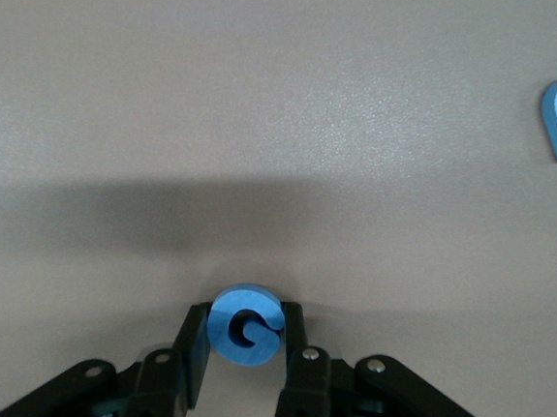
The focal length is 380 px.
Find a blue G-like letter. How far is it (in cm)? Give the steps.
Position in the image: (245, 326)
Opposite edges: (237, 363), (253, 284)
Span in pixels = sqrt((253 - 237)^2 + (363 - 284)^2) = 81 px
Real span: about 3.1 cm
Depth = focal length * real span / span in pixels = 380 * 3.1 / 81 = 14.5 cm
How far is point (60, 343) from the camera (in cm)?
15.6
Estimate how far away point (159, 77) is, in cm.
15.0
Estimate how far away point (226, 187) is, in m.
0.152
